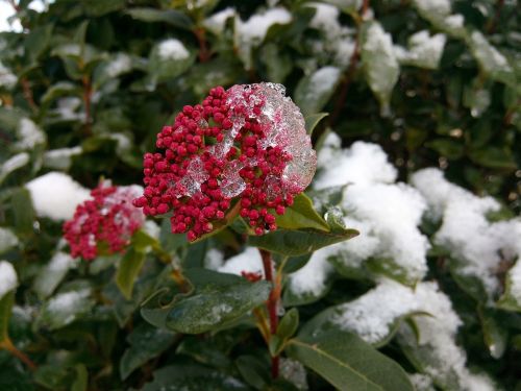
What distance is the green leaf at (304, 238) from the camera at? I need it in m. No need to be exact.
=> I'd say 0.28 m.
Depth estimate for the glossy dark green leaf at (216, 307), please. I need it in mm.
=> Its depth is about 297 mm.
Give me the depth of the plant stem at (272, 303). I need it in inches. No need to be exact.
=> That's 13 in.
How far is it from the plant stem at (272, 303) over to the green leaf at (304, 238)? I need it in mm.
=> Just about 53 mm.
